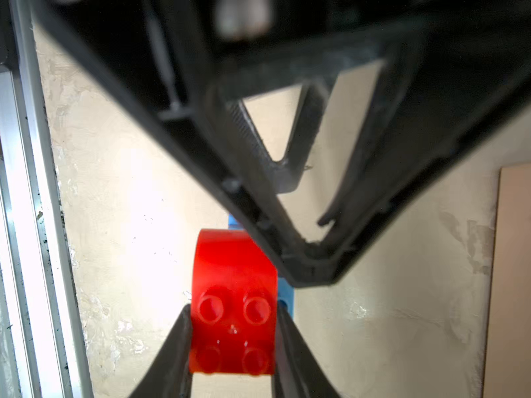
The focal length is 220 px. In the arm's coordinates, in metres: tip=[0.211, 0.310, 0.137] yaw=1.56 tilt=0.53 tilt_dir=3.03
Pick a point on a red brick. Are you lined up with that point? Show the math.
Red brick: at (229, 268)
Going straight down, the gripper lands at: (235, 324)
Offset right in the image ≈ -0.004 m
Offset up in the image ≈ 0.026 m
Image right, in the arm's axes = (cos(yaw), sin(yaw)) = (cos(1.56), sin(1.56)) = (0.011, 1.000)
Image up, in the arm's axes = (-sin(yaw), cos(yaw)) = (-1.000, 0.011)
Move = offset right × image right + offset up × image up = -0.004 × (0.011, 1.000) + 0.026 × (-1.000, 0.011) = (-0.026, -0.004) m
Goal = tip + move = (0.211, 0.310) + (-0.026, -0.004) = (0.185, 0.306) m
Distance to move = √((-0.026)² + (-0.004)²) = 0.026 m
Lined up (within 0.02 m)? 0.026 ≥ 0.02, so no
